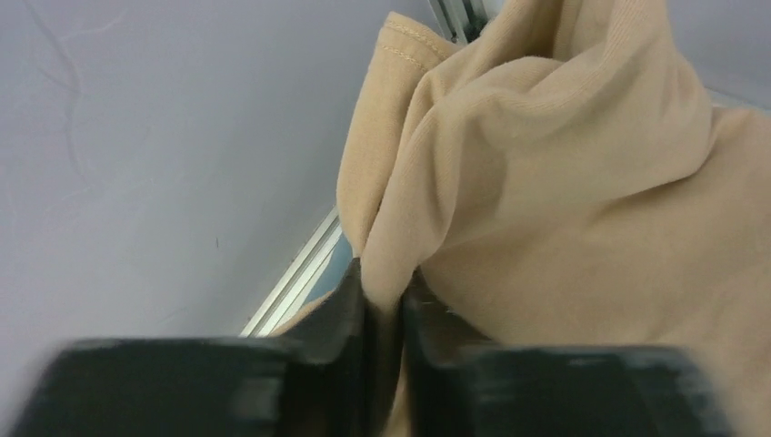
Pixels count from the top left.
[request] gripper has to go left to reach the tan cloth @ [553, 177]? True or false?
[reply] false
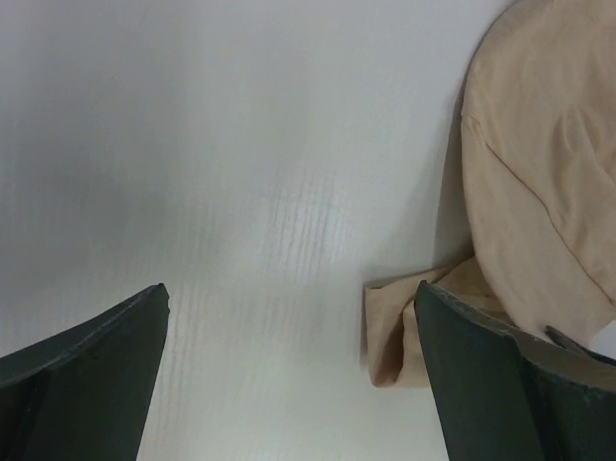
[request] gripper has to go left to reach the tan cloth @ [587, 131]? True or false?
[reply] false
